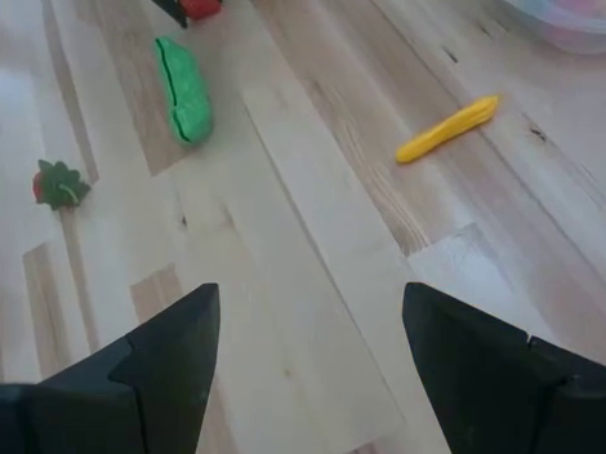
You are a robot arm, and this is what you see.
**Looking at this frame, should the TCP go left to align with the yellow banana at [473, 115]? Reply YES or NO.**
NO.

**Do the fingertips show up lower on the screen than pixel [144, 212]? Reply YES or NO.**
YES.

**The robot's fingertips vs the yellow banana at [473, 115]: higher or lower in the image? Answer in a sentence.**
In the image, the robot's fingertips appear lower than the yellow banana at [473, 115].

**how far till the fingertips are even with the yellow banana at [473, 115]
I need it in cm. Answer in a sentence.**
Along the tool axis, the yellow banana at [473, 115] sits beyond the tool tip by 16.3cm.

